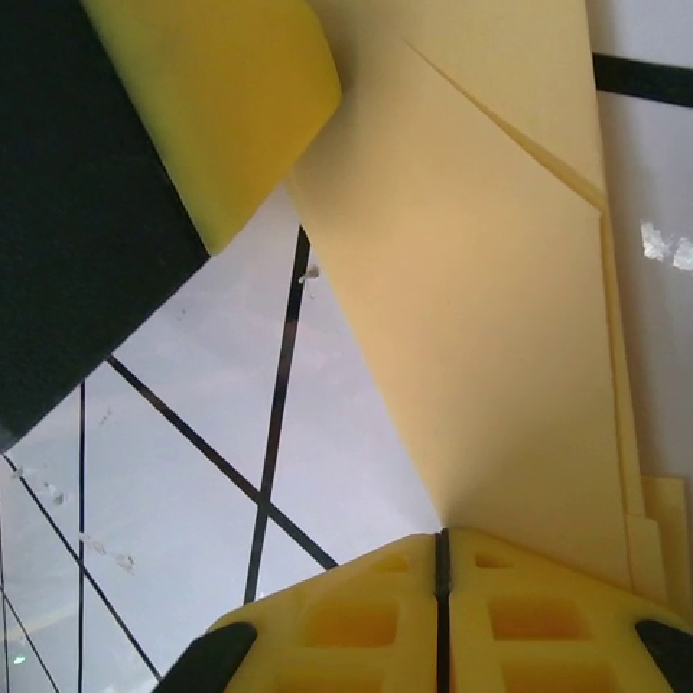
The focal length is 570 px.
Input: Tell the distance of the fingers tips to the paper at (474, 290). Use inches. Use a full sentence.
Output: The gap from the gripper tips to the paper at (474, 290) is around 2 inches.
